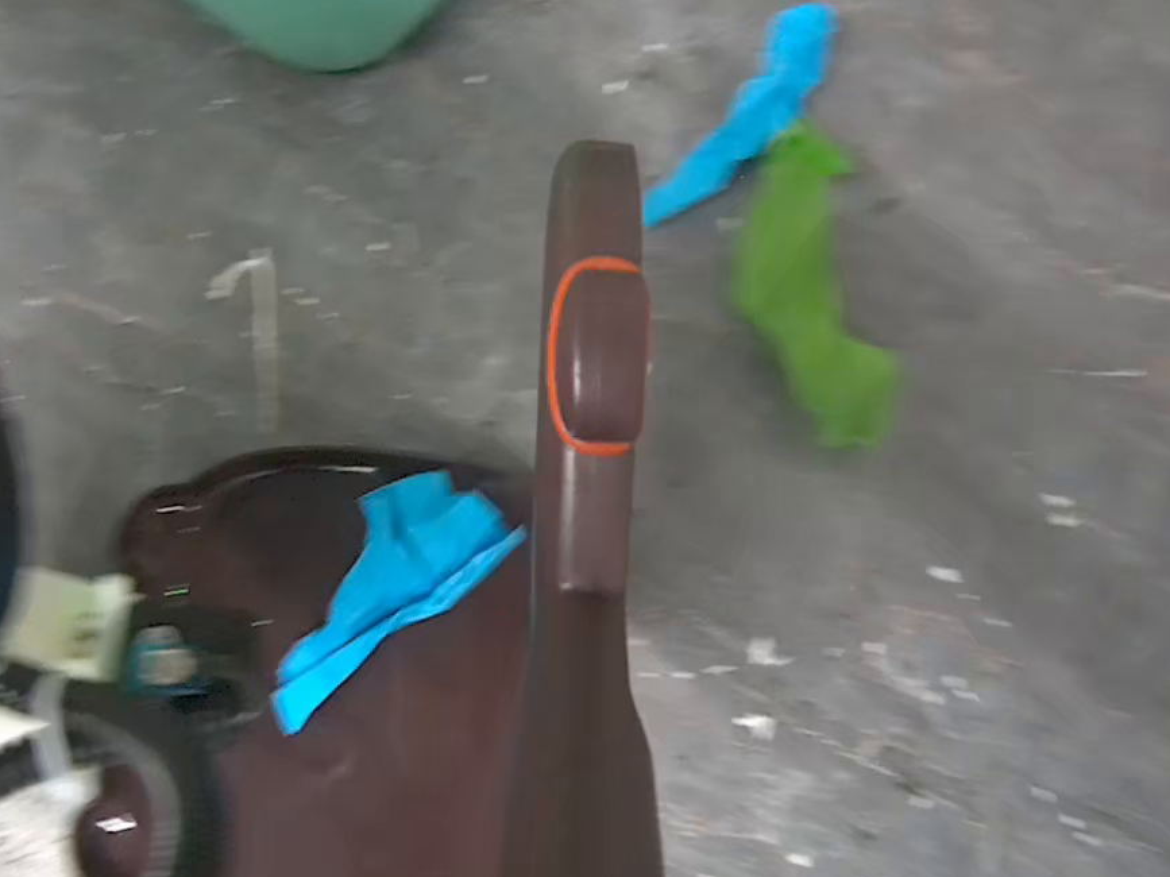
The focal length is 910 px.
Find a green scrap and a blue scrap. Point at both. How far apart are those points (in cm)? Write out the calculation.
Green scrap: at (844, 381), depth: about 34.1 cm
Blue scrap: at (772, 99), depth: about 36.4 cm
Difference in the image plane: about 11.2 cm
Depth difference = 36.4 - 34.1 = 2.3 cm
Distance = sqrt(difference in the image plane^2 + depth difference^2) = sqrt(11.2^2 + 2.3^2) = 11.4 cm
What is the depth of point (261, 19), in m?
0.341
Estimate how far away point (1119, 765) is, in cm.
33.3
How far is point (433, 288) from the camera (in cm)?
35.8
